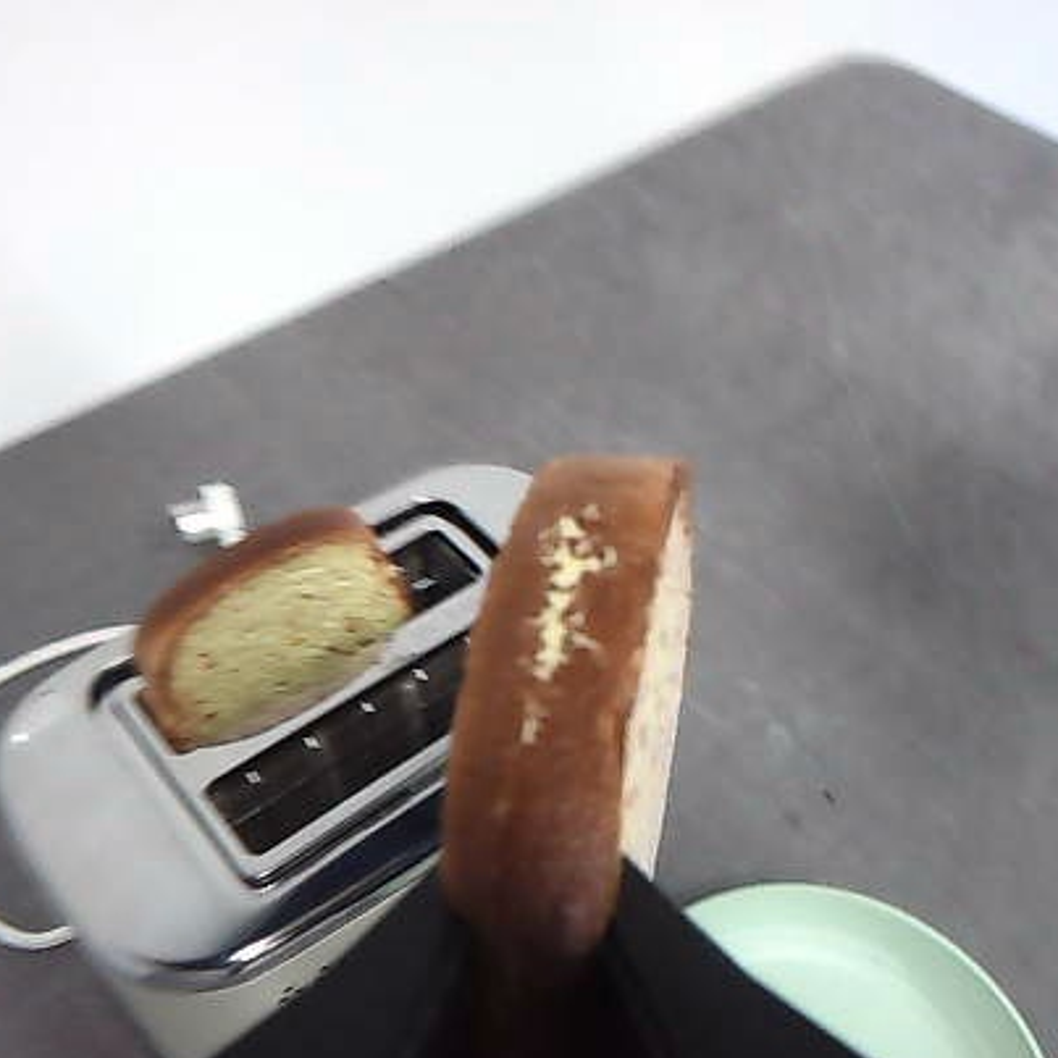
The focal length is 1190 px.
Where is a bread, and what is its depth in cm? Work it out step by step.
Position in the image: (297, 605)
Opposite edges: (147, 708), (383, 551)
Size in the image = √((383 − 147)² + (708 − 551)²) = 283 px
Actual size ≈ 10.4 cm
Depth = focal length × actual size / size in the image = 1190 × 10.4 / 283 = 43.7 cm
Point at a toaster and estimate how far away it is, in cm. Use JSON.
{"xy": [216, 872], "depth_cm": 40.2}
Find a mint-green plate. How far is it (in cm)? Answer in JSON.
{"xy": [859, 964], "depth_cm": 54.9}
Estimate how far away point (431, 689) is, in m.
0.46
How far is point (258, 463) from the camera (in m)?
0.79
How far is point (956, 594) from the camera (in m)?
0.71
